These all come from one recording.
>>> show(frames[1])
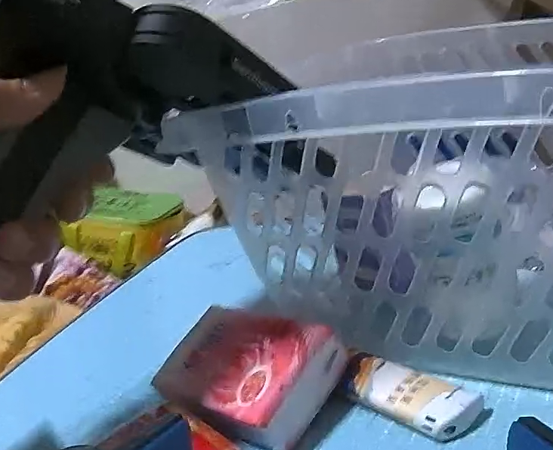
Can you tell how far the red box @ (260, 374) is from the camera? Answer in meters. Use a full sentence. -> The depth of the red box @ (260, 374) is 0.212 m.
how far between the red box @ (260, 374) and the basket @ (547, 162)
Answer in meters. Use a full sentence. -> Measured in 3D, the distance from the red box @ (260, 374) to the basket @ (547, 162) is 0.130 m.
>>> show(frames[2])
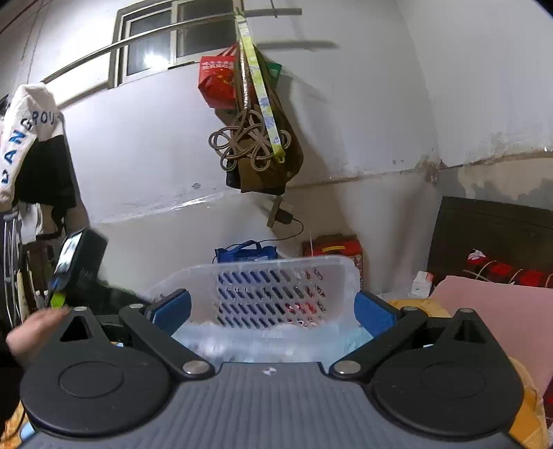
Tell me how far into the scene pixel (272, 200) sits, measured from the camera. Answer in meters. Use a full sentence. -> The camera is separated from pixel (272, 200) by 1.069 m.
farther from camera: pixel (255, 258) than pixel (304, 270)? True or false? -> True
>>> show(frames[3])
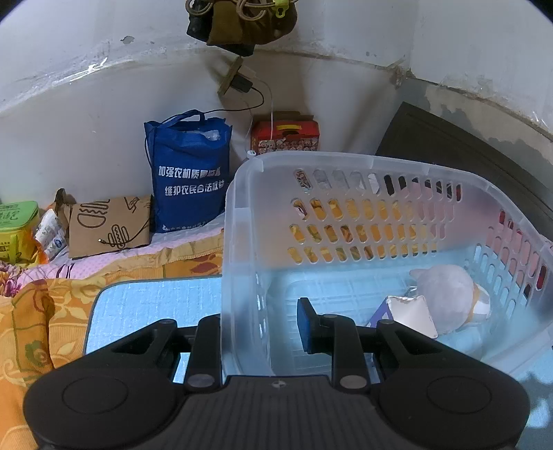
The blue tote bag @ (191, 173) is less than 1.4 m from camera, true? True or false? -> True
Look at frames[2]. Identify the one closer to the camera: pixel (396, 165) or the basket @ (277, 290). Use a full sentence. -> In the comparison between pixel (396, 165) and the basket @ (277, 290), the closer to the camera is the basket @ (277, 290).
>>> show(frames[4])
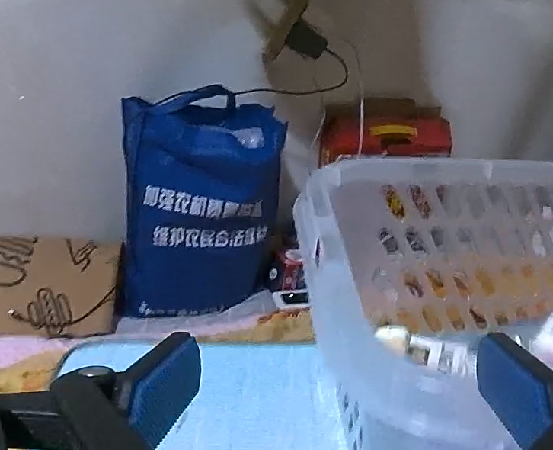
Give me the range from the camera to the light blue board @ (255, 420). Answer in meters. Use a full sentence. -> The photo places the light blue board @ (255, 420) at a depth of 0.303 m.
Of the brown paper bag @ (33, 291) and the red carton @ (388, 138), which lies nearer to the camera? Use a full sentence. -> The nearer to the camera, of the brown paper bag @ (33, 291) and the red carton @ (388, 138), is the brown paper bag.
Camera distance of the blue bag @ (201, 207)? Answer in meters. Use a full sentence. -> The distance from the camera to the blue bag @ (201, 207) is 0.851 m.
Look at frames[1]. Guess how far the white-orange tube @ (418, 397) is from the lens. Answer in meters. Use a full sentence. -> From where the picture was taken, the white-orange tube @ (418, 397) is about 0.199 m away.
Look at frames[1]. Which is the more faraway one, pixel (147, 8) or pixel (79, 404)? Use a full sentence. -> As for pixel (147, 8) and pixel (79, 404), the farther away is pixel (79, 404).
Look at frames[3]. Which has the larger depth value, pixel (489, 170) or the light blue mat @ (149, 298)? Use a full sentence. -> As for pixel (489, 170) and the light blue mat @ (149, 298), the farther away is pixel (489, 170).
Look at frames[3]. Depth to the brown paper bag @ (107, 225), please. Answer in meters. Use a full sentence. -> The distance between the lens and the brown paper bag @ (107, 225) is 0.698 m.
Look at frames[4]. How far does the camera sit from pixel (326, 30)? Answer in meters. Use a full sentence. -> Pixel (326, 30) lies at roughly 0.925 m from the camera.
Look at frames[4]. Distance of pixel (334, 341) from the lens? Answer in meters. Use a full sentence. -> Pixel (334, 341) appears at a camera distance of 0.181 m.
